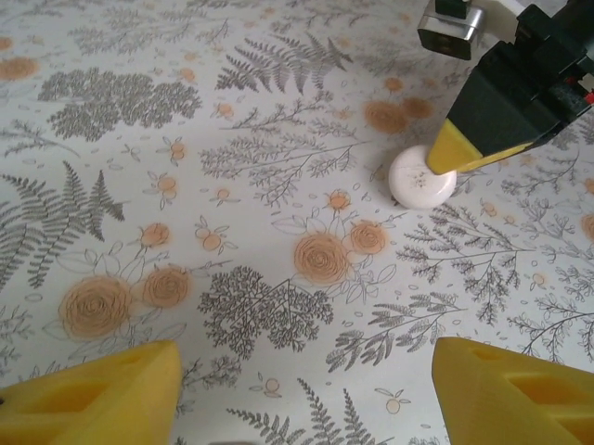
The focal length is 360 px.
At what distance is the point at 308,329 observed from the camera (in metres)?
0.232

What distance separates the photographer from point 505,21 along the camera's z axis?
9.34 inches

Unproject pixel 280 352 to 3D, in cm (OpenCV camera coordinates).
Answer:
(-1.2, 8.0, 22.1)

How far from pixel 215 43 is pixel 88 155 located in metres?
0.184

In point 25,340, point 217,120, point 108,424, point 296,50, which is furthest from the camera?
point 296,50

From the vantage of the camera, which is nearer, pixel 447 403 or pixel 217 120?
pixel 447 403

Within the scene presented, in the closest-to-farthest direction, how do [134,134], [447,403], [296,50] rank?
1. [447,403]
2. [134,134]
3. [296,50]

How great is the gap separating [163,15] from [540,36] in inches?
14.12

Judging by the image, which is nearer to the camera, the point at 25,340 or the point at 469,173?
the point at 25,340

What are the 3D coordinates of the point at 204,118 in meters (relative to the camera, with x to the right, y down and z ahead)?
(-0.084, -0.092, 0.315)

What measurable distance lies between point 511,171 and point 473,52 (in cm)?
12.8

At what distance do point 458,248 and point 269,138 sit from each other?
180mm

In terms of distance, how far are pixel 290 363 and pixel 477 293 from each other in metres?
0.148

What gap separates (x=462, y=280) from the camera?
0.269 meters

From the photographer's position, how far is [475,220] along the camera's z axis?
0.991 feet

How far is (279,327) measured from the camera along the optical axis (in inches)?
9.04

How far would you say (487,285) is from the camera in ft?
0.888

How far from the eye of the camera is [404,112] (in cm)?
36.3

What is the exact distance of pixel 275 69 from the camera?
366 millimetres

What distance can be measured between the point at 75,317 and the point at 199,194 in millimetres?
114

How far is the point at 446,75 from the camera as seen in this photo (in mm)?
411

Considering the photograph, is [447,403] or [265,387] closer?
[447,403]

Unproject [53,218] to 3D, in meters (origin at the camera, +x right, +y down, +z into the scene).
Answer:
(-0.168, -0.003, 0.244)
